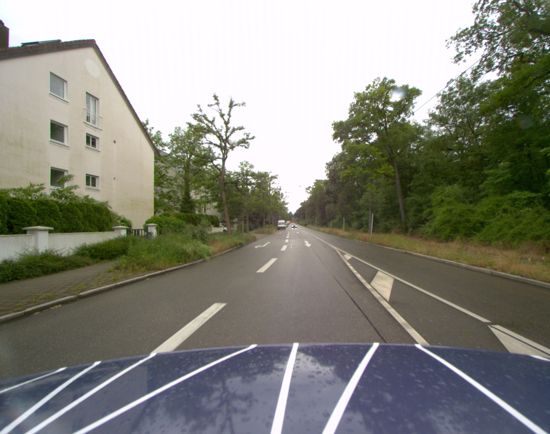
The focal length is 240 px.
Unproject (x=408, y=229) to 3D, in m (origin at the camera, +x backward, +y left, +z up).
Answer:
(-26.33, -15.75, -1.49)

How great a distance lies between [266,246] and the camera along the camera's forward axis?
17.3m

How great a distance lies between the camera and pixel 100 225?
11.6 metres

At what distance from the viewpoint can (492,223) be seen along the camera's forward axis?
14.3m

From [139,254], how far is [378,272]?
823 cm

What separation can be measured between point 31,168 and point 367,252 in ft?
60.8

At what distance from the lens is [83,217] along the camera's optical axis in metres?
11.0

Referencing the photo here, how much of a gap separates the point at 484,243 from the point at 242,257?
14995 millimetres

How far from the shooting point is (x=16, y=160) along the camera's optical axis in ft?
43.3

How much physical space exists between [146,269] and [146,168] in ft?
53.5

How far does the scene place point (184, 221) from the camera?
2025 centimetres

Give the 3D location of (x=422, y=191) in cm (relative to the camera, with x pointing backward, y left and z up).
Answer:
(-2546, -1683, 284)

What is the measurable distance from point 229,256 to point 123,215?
1158cm

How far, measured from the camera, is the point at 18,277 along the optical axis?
23.5ft

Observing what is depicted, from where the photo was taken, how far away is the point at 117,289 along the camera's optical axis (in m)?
6.39

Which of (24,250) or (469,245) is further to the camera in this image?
(469,245)

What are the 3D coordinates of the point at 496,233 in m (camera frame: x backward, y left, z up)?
(-13.14, -13.52, -0.99)

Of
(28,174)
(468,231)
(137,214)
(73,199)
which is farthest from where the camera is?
(137,214)

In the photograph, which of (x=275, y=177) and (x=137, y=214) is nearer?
(x=137, y=214)

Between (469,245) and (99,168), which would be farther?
(99,168)

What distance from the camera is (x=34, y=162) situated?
13904 mm

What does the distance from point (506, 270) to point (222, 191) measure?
1693cm

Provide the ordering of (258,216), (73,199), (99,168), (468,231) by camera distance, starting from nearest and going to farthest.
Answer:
(73,199) < (468,231) < (99,168) < (258,216)
